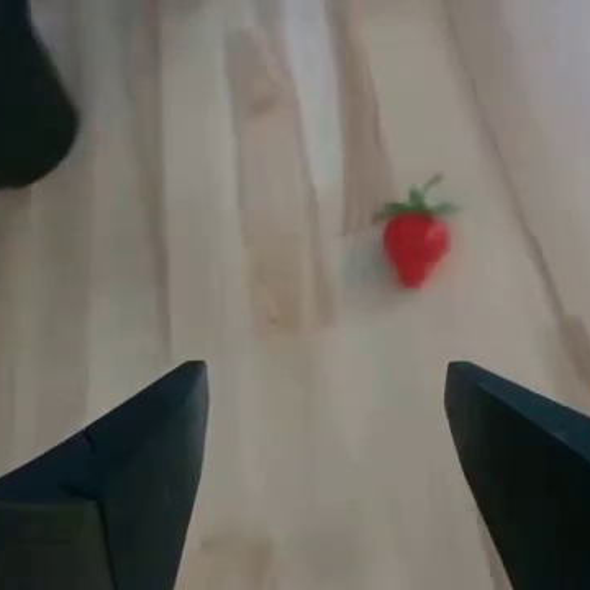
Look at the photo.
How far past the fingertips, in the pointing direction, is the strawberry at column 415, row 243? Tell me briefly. 15.1 centimeters ahead.
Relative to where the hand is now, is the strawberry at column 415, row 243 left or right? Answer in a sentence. Pretty sure it's right.
